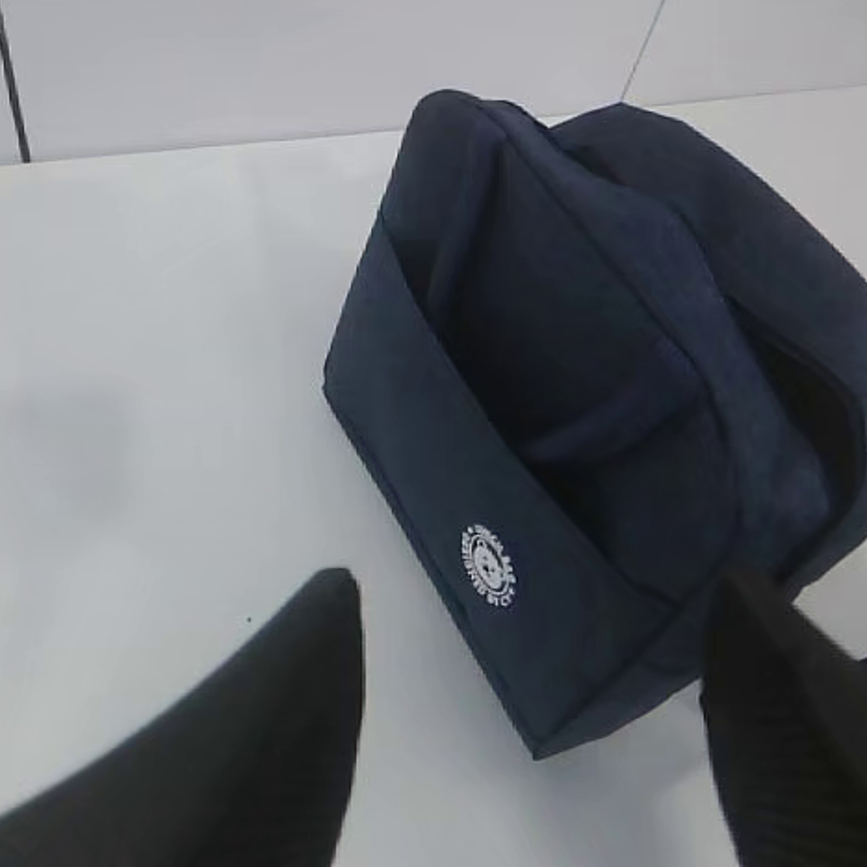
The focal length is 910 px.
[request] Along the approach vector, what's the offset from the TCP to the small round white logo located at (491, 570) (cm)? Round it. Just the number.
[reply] 21
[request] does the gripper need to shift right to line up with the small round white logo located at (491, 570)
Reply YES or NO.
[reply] NO.
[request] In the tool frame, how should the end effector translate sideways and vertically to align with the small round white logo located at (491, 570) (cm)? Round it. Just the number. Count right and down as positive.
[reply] -1, 12
